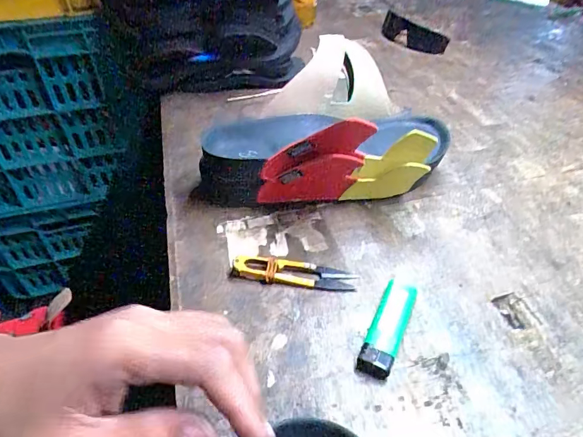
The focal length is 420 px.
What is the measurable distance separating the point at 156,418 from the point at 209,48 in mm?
482

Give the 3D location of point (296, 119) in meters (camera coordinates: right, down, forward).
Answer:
(0.005, -0.101, 0.433)

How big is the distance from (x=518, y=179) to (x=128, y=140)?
59.8 centimetres

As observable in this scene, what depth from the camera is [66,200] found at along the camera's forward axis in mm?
749

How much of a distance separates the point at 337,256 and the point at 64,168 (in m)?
0.563

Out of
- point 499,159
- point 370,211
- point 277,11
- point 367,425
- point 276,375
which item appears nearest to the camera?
point 367,425

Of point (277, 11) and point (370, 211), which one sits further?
point (277, 11)

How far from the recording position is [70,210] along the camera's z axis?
76.1 cm

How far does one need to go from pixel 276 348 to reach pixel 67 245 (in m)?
0.649

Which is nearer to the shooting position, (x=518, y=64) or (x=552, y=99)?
(x=552, y=99)

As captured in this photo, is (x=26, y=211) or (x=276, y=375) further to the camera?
(x=26, y=211)

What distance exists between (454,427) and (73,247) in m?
0.758

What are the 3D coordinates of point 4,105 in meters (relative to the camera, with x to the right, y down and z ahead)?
(-0.420, -0.165, 0.618)

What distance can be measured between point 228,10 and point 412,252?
0.336 meters

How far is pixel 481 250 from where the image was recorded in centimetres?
37.3

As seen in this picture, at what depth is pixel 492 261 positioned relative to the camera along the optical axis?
0.363 m

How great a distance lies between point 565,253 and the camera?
0.368 metres

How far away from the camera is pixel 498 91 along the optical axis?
58.7cm

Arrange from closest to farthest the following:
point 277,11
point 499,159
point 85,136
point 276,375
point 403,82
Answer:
point 276,375
point 499,159
point 277,11
point 403,82
point 85,136

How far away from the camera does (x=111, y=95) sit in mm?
664

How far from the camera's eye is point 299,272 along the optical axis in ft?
1.165

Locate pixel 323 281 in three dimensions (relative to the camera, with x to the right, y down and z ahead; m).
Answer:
(0.026, 0.052, 0.348)

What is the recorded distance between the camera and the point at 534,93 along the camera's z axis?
23.15 inches
